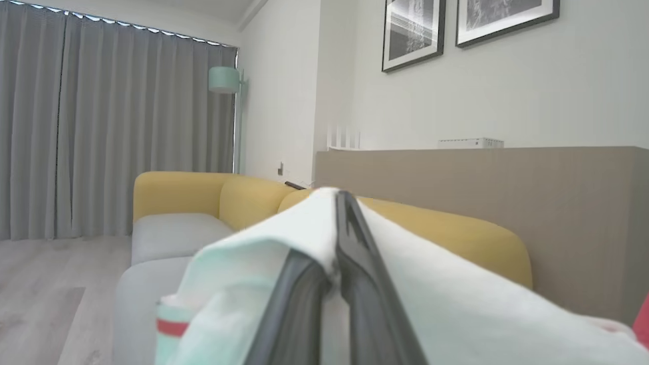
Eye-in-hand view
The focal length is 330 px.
**From where the camera stands, is the spot at column 122, row 304 or the spot at column 374, row 44 closer? Tell me briefly.**
The spot at column 122, row 304.

**Depth reading at the spot at column 513, row 85? A rough figure will do. Answer in a sentence.**
It's 4 feet away.

**I'm trying to figure out if the spot at column 302, row 8 or the spot at column 51, row 312 is closer to the camera. Which? Answer in a sentence.**
It's the spot at column 51, row 312.

**From where this photo was taken, how far away is the spot at column 224, row 175? A rough figure will do. Tell me briefly.**
Approximately 9 feet.

**Report the depth value at the spot at column 280, row 124. A rough figure will do. Tell me briefly.**
Close to 8 feet.

